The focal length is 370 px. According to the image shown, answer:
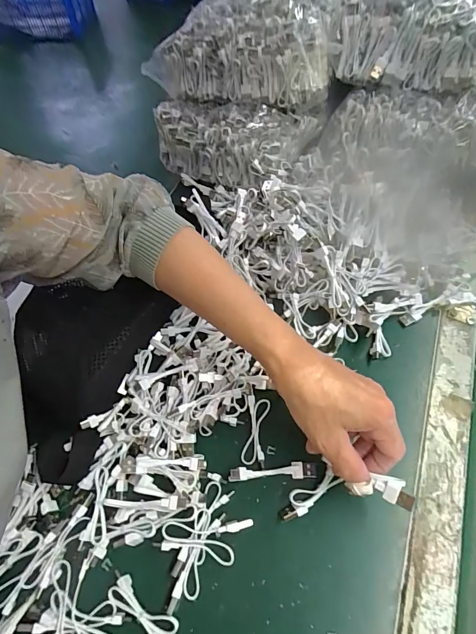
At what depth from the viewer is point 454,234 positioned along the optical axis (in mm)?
423

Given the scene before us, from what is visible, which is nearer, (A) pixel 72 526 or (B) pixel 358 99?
(A) pixel 72 526

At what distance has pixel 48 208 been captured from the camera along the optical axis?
256mm

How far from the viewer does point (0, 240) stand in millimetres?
232

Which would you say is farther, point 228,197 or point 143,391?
point 228,197

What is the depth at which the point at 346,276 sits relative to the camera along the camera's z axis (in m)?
0.404

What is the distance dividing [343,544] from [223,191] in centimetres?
44.6

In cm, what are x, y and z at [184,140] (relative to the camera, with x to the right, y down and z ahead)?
(-7.4, -24.2, 50.9)

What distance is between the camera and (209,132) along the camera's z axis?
1.614 feet

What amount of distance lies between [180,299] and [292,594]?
26.2 centimetres

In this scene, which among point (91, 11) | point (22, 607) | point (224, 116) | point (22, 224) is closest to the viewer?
point (22, 224)

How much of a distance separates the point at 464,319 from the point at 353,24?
372 millimetres

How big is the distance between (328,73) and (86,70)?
2.120 meters

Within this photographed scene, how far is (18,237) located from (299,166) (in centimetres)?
30.2

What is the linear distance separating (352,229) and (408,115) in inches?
8.14

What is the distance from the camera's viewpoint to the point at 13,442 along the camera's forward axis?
303mm

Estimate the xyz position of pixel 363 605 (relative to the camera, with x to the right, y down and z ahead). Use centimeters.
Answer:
(9.8, 22.6, 28.9)

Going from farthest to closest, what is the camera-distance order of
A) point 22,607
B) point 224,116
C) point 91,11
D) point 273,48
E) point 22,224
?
point 91,11 → point 224,116 → point 273,48 → point 22,607 → point 22,224

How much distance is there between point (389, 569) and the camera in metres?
0.301

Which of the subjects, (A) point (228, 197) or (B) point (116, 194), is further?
(A) point (228, 197)

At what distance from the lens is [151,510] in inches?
12.66

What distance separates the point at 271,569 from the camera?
30.7 cm

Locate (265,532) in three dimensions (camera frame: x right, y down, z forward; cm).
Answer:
(2.4, 18.7, 32.0)
